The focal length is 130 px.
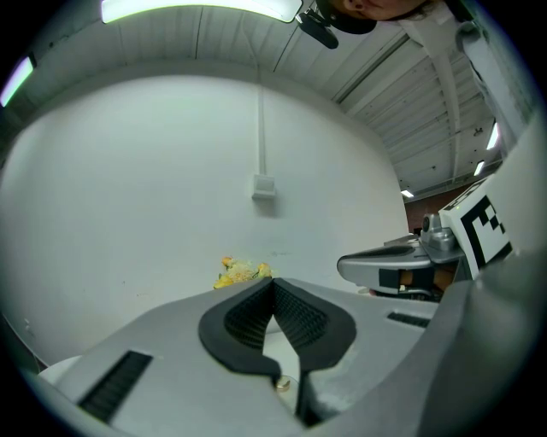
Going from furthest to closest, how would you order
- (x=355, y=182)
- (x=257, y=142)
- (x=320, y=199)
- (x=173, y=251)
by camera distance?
(x=355, y=182)
(x=320, y=199)
(x=257, y=142)
(x=173, y=251)

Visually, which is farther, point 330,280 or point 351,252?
point 351,252

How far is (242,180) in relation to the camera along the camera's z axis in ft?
1.66

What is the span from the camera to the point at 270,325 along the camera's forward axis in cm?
41.6

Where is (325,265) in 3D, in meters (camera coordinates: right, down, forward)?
(0.244, 0.231, 0.583)

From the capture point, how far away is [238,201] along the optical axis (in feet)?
1.59

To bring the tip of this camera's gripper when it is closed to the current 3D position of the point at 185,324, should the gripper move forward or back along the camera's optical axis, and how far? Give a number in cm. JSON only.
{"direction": "back", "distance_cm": 6.6}

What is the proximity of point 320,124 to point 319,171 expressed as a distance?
1.590 feet

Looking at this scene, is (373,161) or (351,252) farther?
(373,161)

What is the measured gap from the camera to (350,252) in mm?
678

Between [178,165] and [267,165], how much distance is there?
0.38 meters

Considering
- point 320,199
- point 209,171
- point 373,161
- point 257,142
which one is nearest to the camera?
point 209,171

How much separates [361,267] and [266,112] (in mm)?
873

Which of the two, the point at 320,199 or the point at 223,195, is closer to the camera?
the point at 223,195

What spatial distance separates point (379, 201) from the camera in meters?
0.97

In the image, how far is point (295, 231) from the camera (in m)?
0.55

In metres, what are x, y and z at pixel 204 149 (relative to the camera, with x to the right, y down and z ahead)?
(-0.295, -0.286, 0.469)

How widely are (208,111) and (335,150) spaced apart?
0.84 meters

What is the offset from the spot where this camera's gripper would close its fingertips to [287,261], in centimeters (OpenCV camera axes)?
(4.4, 12.7, 40.0)

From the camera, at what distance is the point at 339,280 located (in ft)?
1.98

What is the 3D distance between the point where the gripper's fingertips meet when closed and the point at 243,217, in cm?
39.4

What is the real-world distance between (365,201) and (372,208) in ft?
0.36

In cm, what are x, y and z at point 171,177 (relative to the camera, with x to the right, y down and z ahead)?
(-39.2, -15.4, 40.1)

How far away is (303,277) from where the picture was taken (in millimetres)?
522

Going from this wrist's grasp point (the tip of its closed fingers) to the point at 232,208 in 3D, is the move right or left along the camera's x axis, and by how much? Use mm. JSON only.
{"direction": "left", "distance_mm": 168}

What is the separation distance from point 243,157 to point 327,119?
3.014ft

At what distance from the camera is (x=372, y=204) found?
0.90 meters
